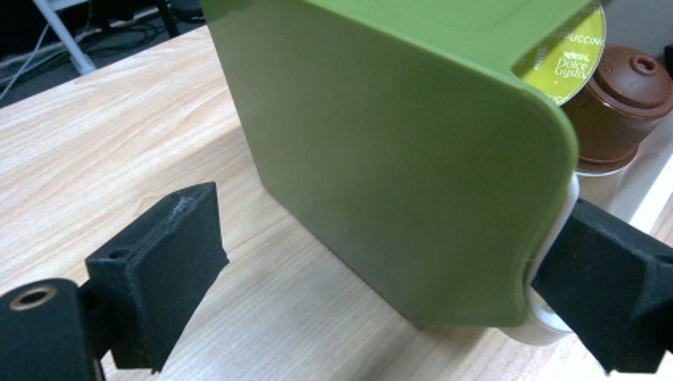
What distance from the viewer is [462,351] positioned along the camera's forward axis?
151 mm

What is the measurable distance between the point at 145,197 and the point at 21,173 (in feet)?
0.331

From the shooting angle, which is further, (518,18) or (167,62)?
(167,62)

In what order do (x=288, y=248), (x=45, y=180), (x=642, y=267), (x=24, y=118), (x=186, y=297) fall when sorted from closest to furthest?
(x=642, y=267), (x=186, y=297), (x=288, y=248), (x=45, y=180), (x=24, y=118)

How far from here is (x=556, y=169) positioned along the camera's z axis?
0.060m

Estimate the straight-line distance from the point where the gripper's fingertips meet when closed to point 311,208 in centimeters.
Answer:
5.8

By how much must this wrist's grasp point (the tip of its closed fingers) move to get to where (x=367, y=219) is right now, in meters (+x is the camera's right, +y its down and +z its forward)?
(0.002, 0.003, 0.015)

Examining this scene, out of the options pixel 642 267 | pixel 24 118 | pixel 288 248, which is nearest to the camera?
pixel 642 267

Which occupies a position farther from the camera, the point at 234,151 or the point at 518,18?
the point at 234,151

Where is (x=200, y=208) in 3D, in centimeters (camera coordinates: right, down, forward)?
(-3.3, 0.4, 8.4)

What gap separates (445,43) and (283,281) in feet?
0.461

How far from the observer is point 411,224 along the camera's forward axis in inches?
4.20

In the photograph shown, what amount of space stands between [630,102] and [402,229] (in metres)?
0.099

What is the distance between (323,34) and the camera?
0.290 feet

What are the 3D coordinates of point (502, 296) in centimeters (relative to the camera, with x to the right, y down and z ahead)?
(4.5, 2.8, 9.3)

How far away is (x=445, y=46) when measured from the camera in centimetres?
6.7

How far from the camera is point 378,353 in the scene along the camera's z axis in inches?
6.01

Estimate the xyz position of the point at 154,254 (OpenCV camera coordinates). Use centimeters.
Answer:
(-3.5, 1.2, 6.7)

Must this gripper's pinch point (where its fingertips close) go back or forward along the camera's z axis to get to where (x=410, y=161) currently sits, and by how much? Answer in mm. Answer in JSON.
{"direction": "back", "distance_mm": 23}

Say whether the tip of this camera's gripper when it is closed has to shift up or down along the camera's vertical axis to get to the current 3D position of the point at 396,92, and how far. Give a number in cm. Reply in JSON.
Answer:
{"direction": "up", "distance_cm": 3.0}

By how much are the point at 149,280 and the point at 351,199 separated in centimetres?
7.7

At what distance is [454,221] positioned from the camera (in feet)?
0.296

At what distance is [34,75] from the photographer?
59.48 inches

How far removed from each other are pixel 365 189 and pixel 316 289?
78mm

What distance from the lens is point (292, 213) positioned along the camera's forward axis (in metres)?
0.197

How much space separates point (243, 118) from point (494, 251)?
0.128 meters
